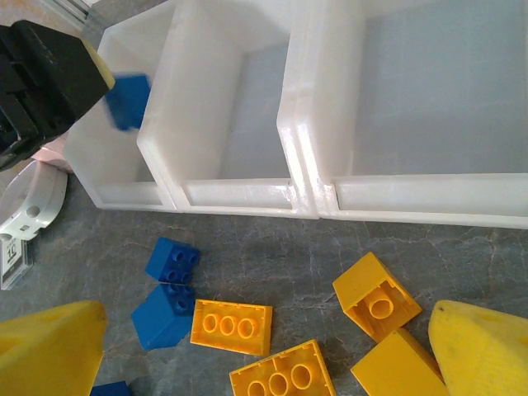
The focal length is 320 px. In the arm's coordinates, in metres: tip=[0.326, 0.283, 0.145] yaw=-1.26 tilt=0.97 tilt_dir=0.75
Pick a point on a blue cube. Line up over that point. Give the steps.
Blue cube: pixel (127, 99)
Going straight down, the gripper lands at: (370, 320)
Error right in the image ≈ -0.167 m
Error up in the image ≈ 0.179 m
Image right, in the arm's axes = (cos(yaw), sin(yaw)) = (cos(-1.26), sin(-1.26)) = (0.306, -0.952)
Image up, in the arm's axes = (-sin(yaw), cos(yaw)) = (0.952, 0.306)
Move = error right × image right + error up × image up = -0.167 × (0.306, -0.952) + 0.179 × (0.952, 0.306) = (0.119, 0.214) m
Goal = tip + move = (0.326, 0.283) + (0.119, 0.214) = (0.445, 0.497) m
Length of the move = √(0.119² + 0.214²) = 0.245 m
Lined up already (within 0.02 m)? 0.245 ≥ 0.02, so no
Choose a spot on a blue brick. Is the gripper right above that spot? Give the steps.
Blue brick: pixel (162, 319)
Going straight down, the gripper lands at: (370, 320)
Error right in the image ≈ -0.148 m
Error up in the image ≈ 0.002 m
Image right, in the arm's axes = (cos(yaw), sin(yaw)) = (cos(-1.26), sin(-1.26)) = (0.306, -0.952)
Image up, in the arm's axes = (-sin(yaw), cos(yaw)) = (0.952, 0.306)
Move = error right × image right + error up × image up = -0.148 × (0.306, -0.952) + 0.002 × (0.952, 0.306) = (-0.043, 0.142) m
Goal = tip + move = (0.326, 0.283) + (-0.043, 0.142) = (0.283, 0.425) m
Length of the move = √((-0.043)² + 0.142²) = 0.148 m
Lined up (within 0.02 m)? 0.148 ≥ 0.02, so no
